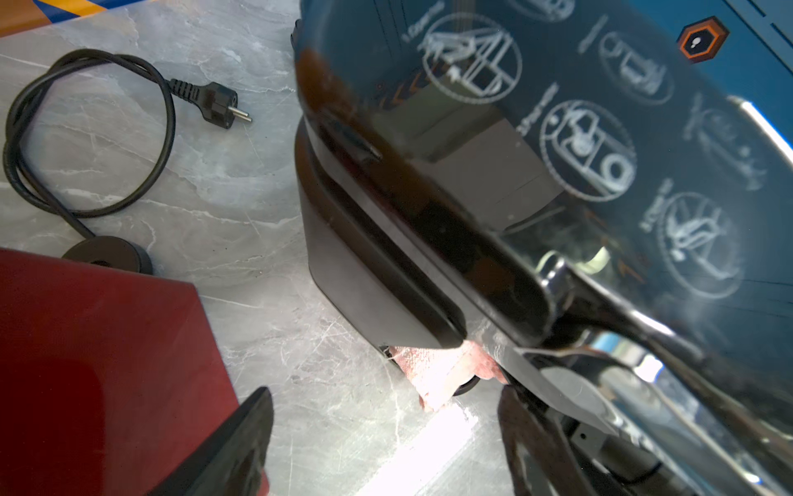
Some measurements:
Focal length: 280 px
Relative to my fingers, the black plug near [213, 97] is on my left.
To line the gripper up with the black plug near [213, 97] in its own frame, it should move 17.1 centimetres to the left and 8.5 centimetres up.
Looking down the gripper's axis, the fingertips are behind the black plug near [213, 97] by 24.2 centimetres.
